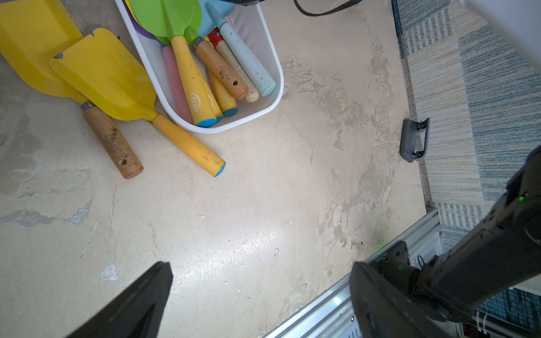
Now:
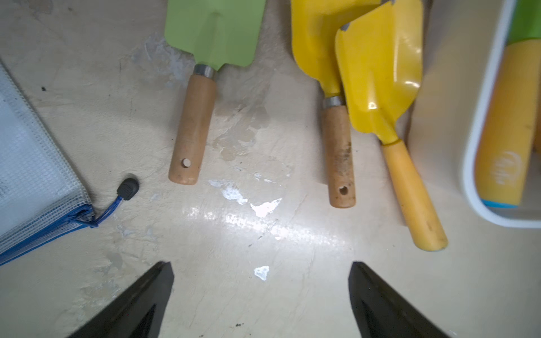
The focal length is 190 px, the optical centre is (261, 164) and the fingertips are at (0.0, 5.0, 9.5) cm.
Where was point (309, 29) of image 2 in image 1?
[39, 65]
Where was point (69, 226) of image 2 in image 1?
out of view
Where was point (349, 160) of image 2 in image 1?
[118, 140]
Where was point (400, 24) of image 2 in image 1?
[109, 45]
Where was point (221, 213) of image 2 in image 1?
[29, 243]
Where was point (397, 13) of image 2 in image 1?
[100, 40]
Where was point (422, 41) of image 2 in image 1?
[133, 52]
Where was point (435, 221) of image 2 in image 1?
[207, 153]
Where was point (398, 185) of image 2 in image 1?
[177, 143]
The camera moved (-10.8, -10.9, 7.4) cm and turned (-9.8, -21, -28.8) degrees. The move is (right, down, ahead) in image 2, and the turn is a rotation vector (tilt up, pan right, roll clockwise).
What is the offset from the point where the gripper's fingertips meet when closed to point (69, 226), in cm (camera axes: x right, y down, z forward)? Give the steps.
Same point in image 1: out of view, so can't triangulate
Estimated depth ~ 17.0 cm
Right of the camera ~ -17.3 cm
Down from the camera ~ 5.3 cm
Offset = (right, down, depth) - fingertips = (-17.3, 5.3, 17.0) - (0.0, 5.0, 9.5) = (-17.3, 0.3, 7.5) cm
Between the fingers? no
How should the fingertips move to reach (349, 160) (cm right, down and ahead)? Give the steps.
Same point in image 1: (118, 140)
Lens distortion: small
Without the rotation = (118, 140) rotated by (9.8, 21, 28.8) degrees = (231, 69)
Shift in x = 231 - 349 = -118 px
Pixels from centre = 231 - 261 = -30 px
Depth = (focal length * move right - pixels from centre * move ahead) / shift = (190 * (-10.8) - (-30) * 7.4) / (-118) = (-2052 - (-222)) / (-118) = -1830 / (-118) = 15.5 cm
Right of the camera = (x - centre x) * depth / focal length = (349 - 261) * 15.5 / 190 = 7.2 cm
Down from the camera = (y - centre y) * depth / focal length = (160 - 164) * 15.5 / 190 = -0.3 cm
Offset = (right, down, depth) - fingertips = (7.2, -0.3, 15.5) - (0.0, 5.0, 9.5) = (7.2, -5.3, 6.0) cm
Between the fingers? no
